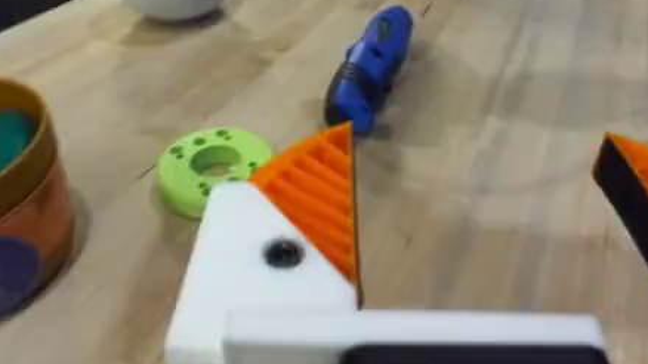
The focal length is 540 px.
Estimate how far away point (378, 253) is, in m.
0.365
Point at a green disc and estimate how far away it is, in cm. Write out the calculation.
Location: (216, 156)
Edges: (163, 199), (247, 131)
Size in the image = √((247 − 163)² + (199 − 131)²) = 108 px
True size ≈ 8.5 cm
Distance = focal length × true size / size in the image = 540 × 8.5 / 108 = 42.5 cm
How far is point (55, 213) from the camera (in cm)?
32.4
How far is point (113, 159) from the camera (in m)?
0.438
